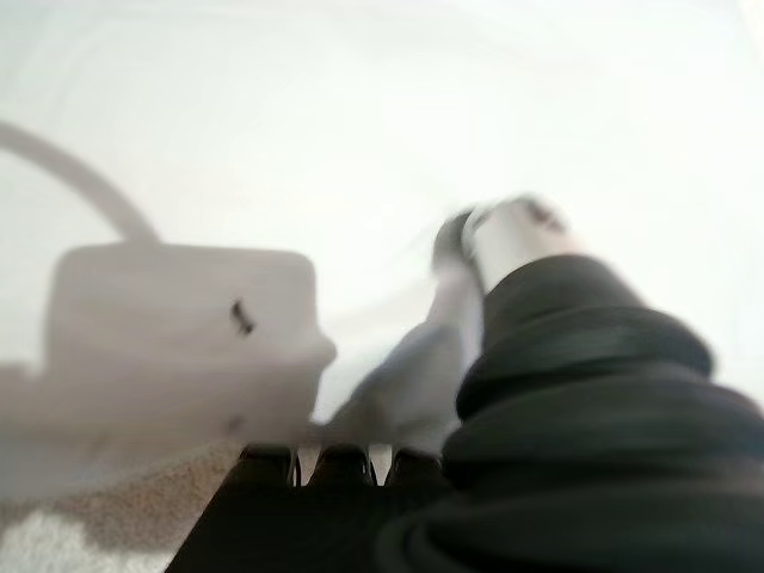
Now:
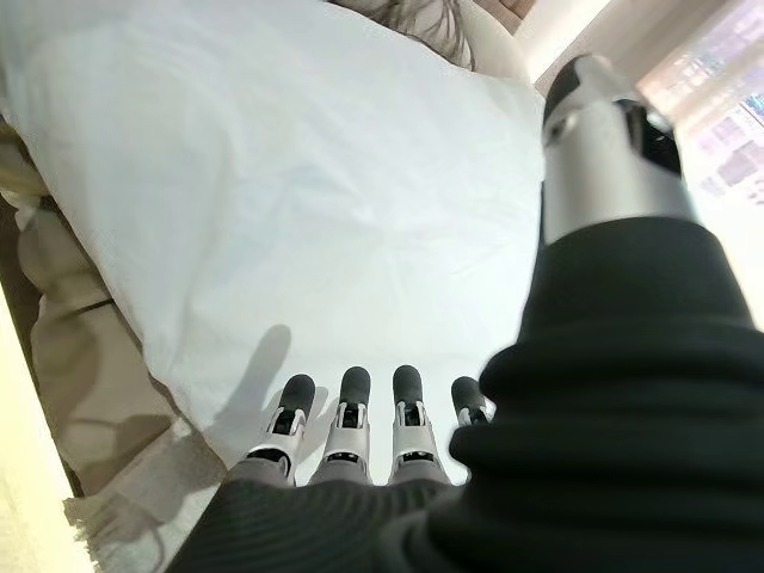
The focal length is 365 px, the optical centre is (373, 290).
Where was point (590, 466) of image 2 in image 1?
on the gripper
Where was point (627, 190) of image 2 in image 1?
moved
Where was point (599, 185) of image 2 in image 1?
moved
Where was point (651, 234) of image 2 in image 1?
on the gripper
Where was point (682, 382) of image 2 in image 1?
on the gripper
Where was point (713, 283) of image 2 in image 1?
on the gripper
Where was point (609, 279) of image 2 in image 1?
on the gripper
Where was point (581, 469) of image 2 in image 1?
on the gripper
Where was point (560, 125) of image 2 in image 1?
on the gripper
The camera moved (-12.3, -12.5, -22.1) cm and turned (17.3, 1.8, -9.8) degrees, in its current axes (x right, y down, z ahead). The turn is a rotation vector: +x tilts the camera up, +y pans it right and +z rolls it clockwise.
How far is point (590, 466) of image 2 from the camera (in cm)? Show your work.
Match in image 1: it moves with the camera, so can't triangulate
Depth ~ 4.5 cm
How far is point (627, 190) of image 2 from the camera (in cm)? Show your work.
Match in image 1: it moved, so can't triangulate
Depth ~ 5.8 cm
